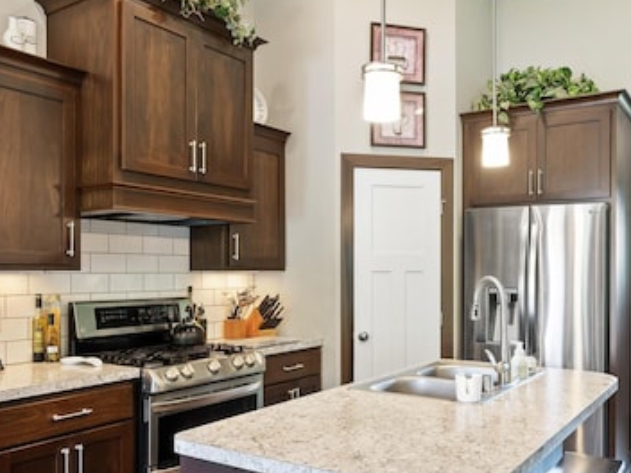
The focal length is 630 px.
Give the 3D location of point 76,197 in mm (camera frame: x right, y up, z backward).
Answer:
(-1159, 179, -3250)

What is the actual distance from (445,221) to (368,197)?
584 millimetres

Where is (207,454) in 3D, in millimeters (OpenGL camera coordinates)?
(-278, -567, -1636)

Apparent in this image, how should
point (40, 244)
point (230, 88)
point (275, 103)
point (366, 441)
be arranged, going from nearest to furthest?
point (366, 441)
point (40, 244)
point (230, 88)
point (275, 103)

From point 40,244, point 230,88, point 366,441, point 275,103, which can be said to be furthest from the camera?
point 275,103

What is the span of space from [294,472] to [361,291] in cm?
265

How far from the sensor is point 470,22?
468cm

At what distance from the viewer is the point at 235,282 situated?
4377 mm

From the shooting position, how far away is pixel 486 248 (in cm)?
425

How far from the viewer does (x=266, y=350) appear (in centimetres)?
370

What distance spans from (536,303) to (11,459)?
120 inches

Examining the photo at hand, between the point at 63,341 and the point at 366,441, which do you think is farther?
the point at 63,341

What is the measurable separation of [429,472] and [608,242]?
301 cm

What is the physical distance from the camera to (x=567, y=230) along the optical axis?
155 inches

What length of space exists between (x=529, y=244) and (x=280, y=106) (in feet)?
6.31

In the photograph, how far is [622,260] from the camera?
405cm

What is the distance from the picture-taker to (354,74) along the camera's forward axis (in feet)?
13.8

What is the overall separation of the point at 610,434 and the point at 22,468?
3.34 metres

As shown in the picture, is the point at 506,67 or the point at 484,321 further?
the point at 506,67

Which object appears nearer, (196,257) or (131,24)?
(131,24)

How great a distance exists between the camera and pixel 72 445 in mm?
2748

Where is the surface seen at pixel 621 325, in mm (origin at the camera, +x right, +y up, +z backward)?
(2033, -588, -3985)

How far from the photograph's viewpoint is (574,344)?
3.86 metres
